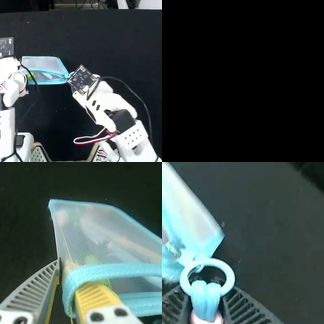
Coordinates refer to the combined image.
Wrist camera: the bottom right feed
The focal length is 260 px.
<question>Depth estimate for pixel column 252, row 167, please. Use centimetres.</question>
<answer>Pixel column 252, row 167 sits about 41.4 cm away.</answer>
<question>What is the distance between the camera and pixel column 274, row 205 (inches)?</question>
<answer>Estimated at 15.5 in.</answer>
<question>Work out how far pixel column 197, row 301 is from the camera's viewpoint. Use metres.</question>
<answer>I'd estimate 0.113 m.</answer>
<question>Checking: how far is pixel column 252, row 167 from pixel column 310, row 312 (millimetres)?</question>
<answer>I'd say 234 mm.</answer>
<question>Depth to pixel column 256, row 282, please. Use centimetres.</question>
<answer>Approximately 31.9 cm.</answer>
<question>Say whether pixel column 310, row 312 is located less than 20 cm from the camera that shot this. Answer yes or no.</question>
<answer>no</answer>
